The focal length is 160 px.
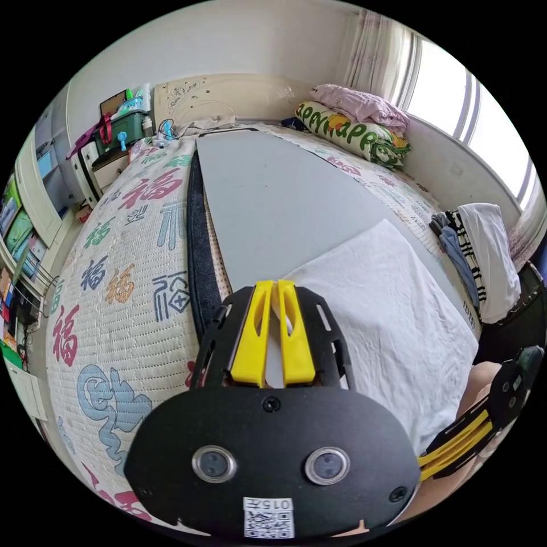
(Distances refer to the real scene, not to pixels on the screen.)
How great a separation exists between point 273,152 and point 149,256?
75.2 centimetres

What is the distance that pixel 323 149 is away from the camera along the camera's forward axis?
3.087 feet

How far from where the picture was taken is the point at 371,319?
0.760 ft

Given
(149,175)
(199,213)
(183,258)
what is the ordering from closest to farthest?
(183,258) → (199,213) → (149,175)

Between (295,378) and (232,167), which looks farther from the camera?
(232,167)

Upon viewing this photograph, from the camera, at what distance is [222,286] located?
26.0 centimetres

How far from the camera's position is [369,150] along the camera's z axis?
99.4 cm

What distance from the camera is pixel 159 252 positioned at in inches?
11.52

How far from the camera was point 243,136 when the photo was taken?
90.3 cm

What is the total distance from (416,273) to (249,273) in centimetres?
38.4

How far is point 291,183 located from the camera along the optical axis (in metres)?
0.47

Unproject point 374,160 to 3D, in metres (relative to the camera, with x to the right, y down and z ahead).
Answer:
(0.940, -1.118, 1.094)

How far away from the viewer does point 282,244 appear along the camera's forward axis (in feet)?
1.03

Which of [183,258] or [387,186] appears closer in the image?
[183,258]

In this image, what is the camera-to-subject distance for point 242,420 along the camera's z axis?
4.0cm

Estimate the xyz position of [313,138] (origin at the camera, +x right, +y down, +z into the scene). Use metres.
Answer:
(0.385, -1.411, 1.216)

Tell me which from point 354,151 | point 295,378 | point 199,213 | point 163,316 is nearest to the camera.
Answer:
point 295,378

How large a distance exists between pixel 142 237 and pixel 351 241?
50.4 cm

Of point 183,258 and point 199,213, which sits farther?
point 199,213

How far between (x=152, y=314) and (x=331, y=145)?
1769mm

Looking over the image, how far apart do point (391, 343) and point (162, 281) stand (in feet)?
1.38

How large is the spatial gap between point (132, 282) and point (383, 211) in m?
0.74

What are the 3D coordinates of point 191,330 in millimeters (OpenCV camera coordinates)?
(-132, 81, 227)
